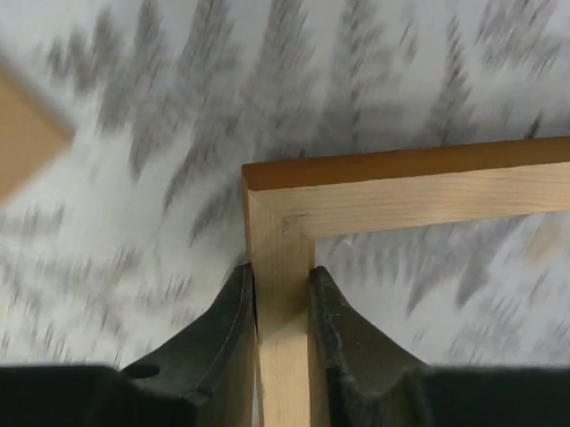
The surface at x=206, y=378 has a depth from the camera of 6.8 centimeters.
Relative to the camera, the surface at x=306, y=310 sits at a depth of 14.0 centimeters.
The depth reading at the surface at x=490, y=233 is 16.9 centimeters.
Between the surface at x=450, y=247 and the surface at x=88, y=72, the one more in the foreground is the surface at x=88, y=72.
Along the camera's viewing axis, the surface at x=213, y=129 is 14.0 centimeters out.
